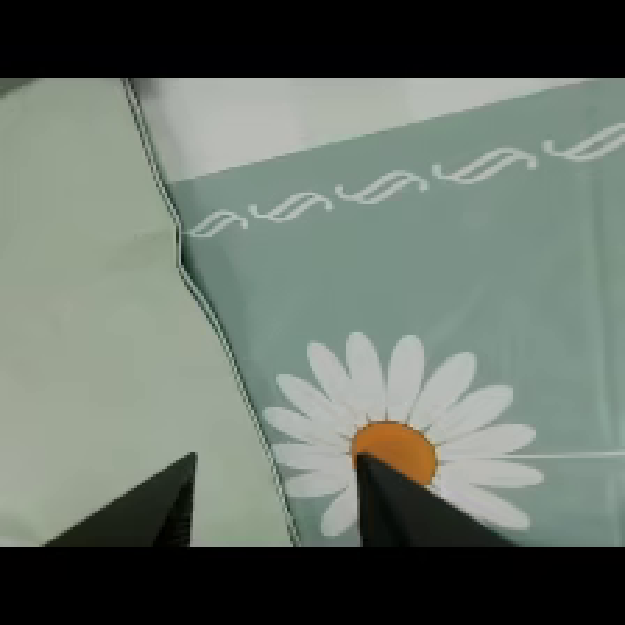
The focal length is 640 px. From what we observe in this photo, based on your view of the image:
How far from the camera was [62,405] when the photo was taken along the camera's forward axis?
0.336 metres

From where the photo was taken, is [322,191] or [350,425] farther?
[350,425]

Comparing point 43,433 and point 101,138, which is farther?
point 43,433

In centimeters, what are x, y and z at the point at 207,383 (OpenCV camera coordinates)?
(-2.9, 1.6, 29.6)

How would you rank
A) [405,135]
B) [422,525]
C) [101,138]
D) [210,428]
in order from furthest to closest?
[210,428], [101,138], [405,135], [422,525]

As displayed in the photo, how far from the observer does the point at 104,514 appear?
14.6cm

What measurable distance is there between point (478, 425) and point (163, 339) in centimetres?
14.2

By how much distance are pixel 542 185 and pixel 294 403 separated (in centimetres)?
13.3

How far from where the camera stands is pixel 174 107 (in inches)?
9.34

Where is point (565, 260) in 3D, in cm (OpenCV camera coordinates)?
(9.8, -3.0, 21.5)

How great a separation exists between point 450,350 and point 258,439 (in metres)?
0.103

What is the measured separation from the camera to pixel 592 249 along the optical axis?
0.210m

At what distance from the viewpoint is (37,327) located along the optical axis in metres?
0.316

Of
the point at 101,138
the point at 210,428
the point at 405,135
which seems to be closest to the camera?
the point at 405,135

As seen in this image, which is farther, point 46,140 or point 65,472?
point 65,472

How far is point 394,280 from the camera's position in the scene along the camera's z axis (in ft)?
0.785

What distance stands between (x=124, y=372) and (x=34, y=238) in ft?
0.243

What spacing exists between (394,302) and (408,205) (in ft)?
0.125

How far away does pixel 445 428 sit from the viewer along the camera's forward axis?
261 mm

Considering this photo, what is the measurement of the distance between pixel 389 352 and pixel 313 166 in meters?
0.078

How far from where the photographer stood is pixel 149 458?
0.335 metres

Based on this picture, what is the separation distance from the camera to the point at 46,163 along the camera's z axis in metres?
0.269

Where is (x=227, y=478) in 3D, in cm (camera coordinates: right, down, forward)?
(-2.2, 6.5, 32.1)
